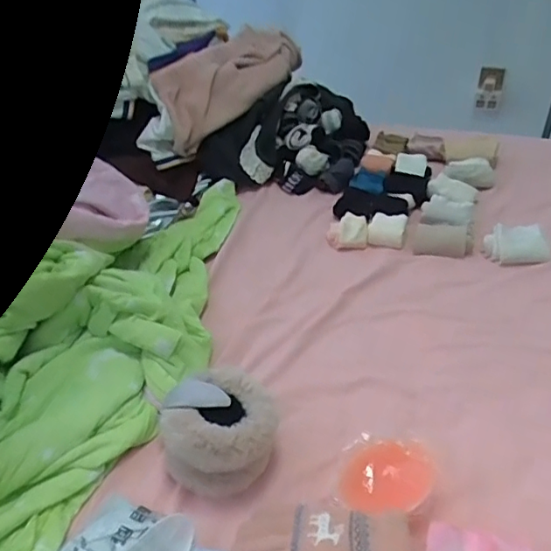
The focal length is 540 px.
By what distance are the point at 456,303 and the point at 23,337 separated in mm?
691

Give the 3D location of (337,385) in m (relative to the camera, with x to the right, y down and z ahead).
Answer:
(0.090, 0.160, 0.787)

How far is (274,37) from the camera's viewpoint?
133.4 centimetres

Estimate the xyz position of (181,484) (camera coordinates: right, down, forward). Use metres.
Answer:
(-0.121, 0.267, 0.693)

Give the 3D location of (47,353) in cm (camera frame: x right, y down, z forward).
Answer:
(-35.6, 12.2, 84.6)

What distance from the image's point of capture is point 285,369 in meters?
0.81

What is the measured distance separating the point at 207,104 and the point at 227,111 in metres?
0.05

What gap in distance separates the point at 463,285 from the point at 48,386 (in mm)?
697

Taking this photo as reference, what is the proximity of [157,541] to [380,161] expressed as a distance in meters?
0.89

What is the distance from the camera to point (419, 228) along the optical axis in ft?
3.30

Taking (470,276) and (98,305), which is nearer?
(98,305)

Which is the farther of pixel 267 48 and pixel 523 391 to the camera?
pixel 267 48

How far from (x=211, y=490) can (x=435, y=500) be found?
275 mm

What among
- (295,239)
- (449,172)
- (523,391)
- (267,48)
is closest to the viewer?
(523,391)

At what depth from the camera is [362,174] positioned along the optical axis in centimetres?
121.4

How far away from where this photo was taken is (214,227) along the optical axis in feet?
3.75

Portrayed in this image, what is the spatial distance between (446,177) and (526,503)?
68.8 cm

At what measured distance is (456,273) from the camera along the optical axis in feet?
3.14

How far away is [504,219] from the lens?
1.11 metres

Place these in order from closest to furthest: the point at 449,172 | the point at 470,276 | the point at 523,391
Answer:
the point at 523,391
the point at 470,276
the point at 449,172

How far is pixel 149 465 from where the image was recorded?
71.7 cm

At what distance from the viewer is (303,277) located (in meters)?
1.01

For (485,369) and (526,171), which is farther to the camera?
(526,171)
